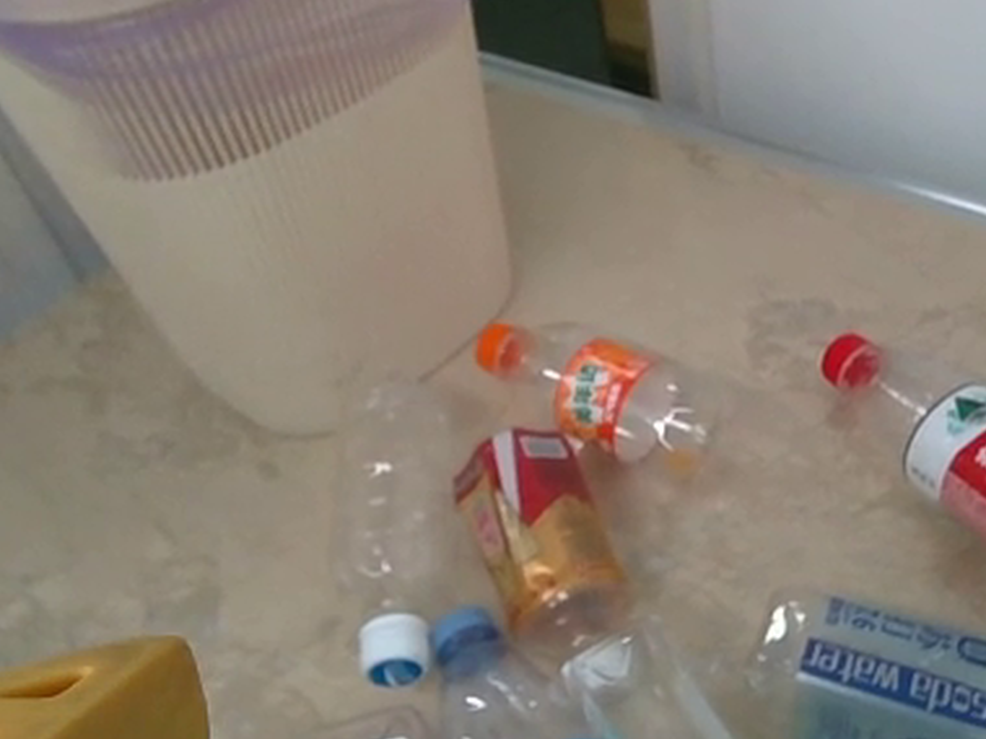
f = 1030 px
Quick check: width of the white cap seen at (398, 636)? No need to be exact.
The breadth of the white cap seen at (398, 636) is about 0.03 m.

please estimate depth for the white cap seen at (398, 636)
No need to be exact.
Measured from the camera, the white cap seen at (398, 636) is 0.46 m away.

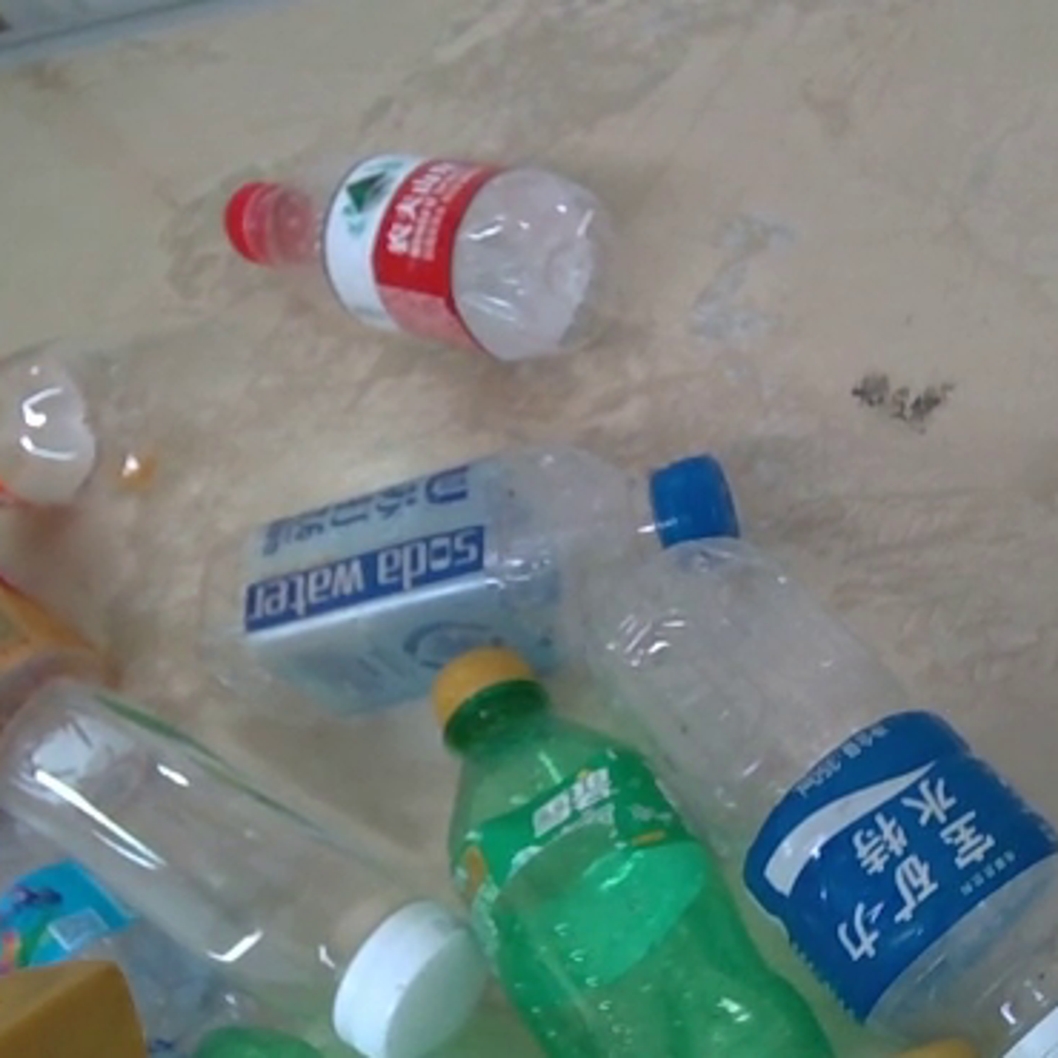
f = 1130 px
Quick check: width of the blue label seen at (902, 830)? No need to be exact.
The breadth of the blue label seen at (902, 830) is about 0.06 m.

please estimate depth for the blue label seen at (902, 830)
No need to be exact.
Measured from the camera, the blue label seen at (902, 830) is 0.24 m away.

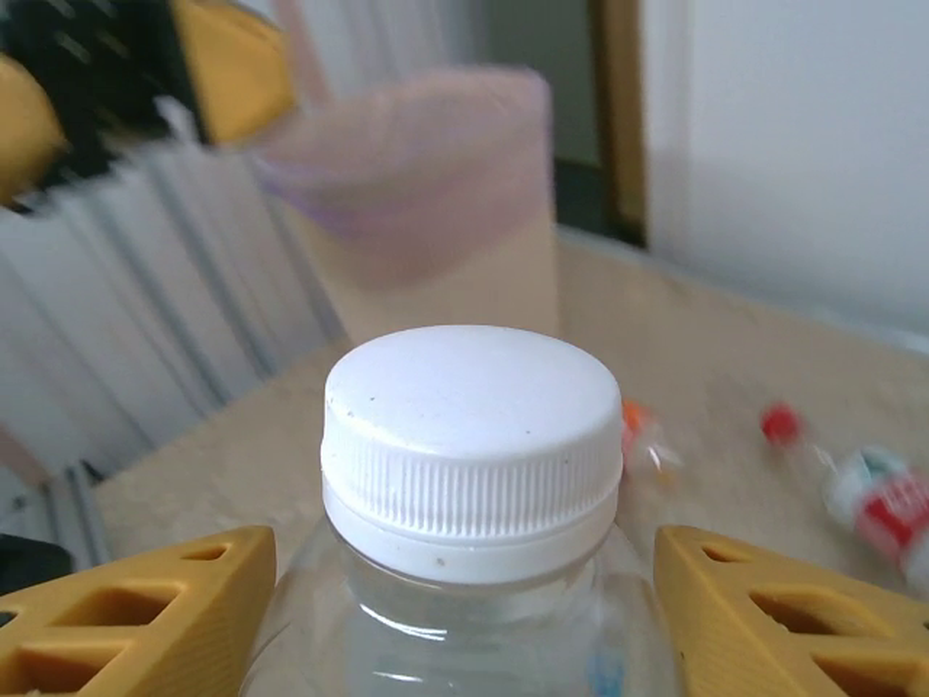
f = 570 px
please estimate depth for the white cap seen at (472, 456)
No need to be exact.
Measured from the camera, the white cap seen at (472, 456) is 0.06 m away.

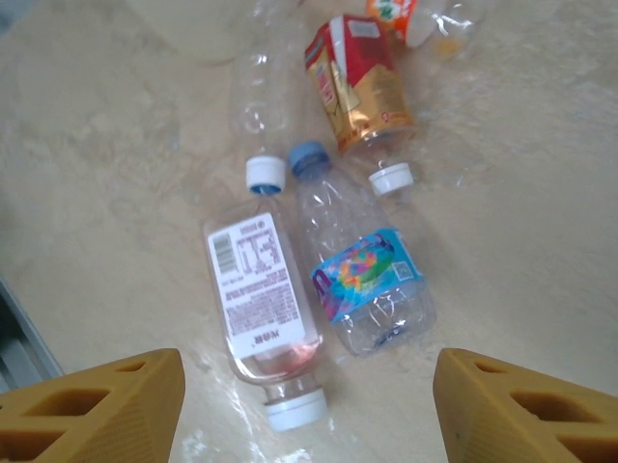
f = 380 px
please estimate depth for the white cap seen at (296, 412)
No need to be exact.
Measured from the camera, the white cap seen at (296, 412) is 0.24 m away.

